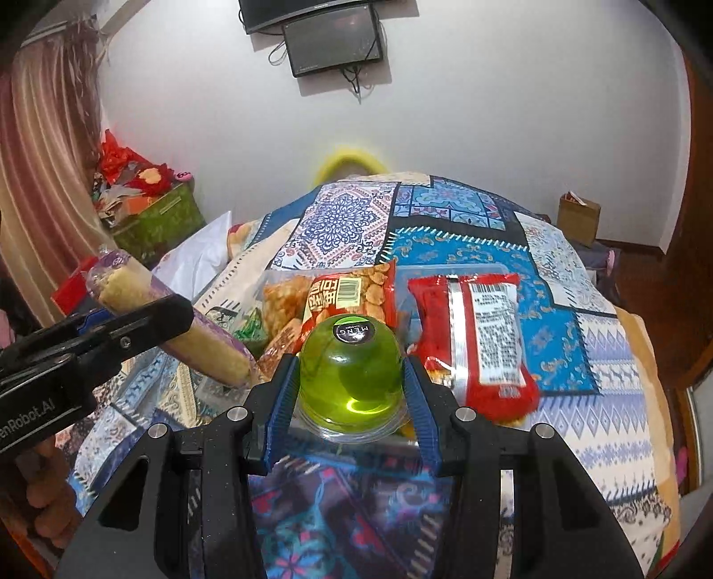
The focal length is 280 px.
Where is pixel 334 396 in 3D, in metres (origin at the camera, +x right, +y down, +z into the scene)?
(-0.005, 0.040, 0.104)

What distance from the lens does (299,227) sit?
0.47 m

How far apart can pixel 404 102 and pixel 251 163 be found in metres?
0.83

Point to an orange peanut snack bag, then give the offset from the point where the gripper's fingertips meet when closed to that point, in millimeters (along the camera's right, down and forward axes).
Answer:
(352, 299), offset (2, -34, 74)

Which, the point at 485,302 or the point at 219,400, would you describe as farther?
the point at 219,400

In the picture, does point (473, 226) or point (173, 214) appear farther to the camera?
point (173, 214)

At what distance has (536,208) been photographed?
44.33 inches

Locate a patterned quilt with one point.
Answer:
(579,392)

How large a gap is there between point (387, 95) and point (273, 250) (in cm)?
97.9

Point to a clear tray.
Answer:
[450, 270]

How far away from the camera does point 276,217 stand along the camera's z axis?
0.64 metres

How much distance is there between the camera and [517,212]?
43.8 centimetres

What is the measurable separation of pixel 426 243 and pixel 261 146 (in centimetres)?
121.2

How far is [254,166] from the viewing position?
1.29 m

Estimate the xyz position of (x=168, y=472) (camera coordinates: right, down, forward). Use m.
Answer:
(-0.048, 0.048, 0.051)

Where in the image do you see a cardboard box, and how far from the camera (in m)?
(577, 218), 0.822 m

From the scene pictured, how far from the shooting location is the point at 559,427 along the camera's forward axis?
163 millimetres

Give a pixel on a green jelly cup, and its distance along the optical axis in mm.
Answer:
[350,370], 101 mm

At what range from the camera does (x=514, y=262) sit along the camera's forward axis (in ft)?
1.11

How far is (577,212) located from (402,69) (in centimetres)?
94.2

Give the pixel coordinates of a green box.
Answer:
(156,223)

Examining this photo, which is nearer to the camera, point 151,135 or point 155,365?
point 155,365

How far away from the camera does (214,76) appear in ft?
3.11
